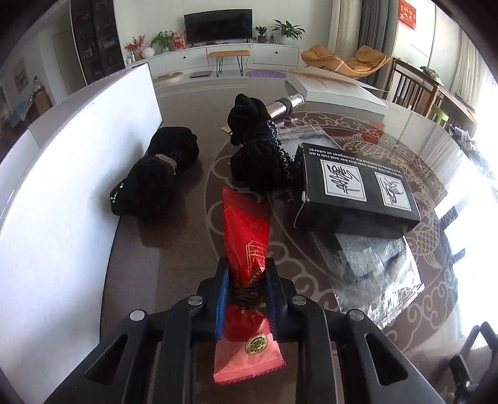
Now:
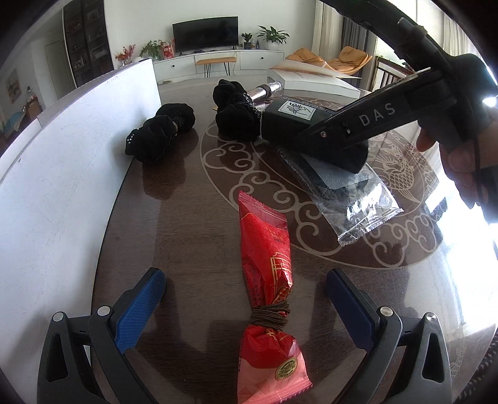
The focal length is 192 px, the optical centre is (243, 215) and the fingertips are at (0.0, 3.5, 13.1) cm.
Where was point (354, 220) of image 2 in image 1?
[374, 317]
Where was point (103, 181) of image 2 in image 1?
[88, 246]
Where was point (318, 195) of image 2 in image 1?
[340, 279]
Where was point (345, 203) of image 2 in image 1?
[368, 292]
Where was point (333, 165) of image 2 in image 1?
[365, 237]
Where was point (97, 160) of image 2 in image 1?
[78, 222]
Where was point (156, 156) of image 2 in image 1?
[149, 215]
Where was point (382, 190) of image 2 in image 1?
[409, 265]
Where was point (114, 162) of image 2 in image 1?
[101, 218]
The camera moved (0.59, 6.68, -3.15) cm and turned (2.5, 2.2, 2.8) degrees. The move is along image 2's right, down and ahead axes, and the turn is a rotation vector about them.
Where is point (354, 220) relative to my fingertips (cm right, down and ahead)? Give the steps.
Same point in image 1: (374, 317)
Lens distortion: too large to triangulate
Estimated depth: about 13.3 cm
Right of the camera: about 8.7 cm
Down from the camera: about 0.3 cm
From the fingertips = (right, down, depth) - fingertips = (8.7, 0.3, 13.3) - (0.0, 3.5, 13.1) = (8.7, -3.2, 0.2) cm
Is that point where the fingertips would close? no
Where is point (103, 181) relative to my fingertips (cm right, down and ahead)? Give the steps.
Same point in image 1: (88, 246)
Lens distortion: too large to triangulate
Estimated depth: about 13.4 cm
Right of the camera: about -12.4 cm
Down from the camera: about -3.0 cm
From the fingertips = (right, down, depth) - fingertips = (-12.4, -3.0, 13.4) - (0.0, 3.5, 13.1) = (-12.4, -6.5, 0.3) cm
Is that point where the fingertips would close? no
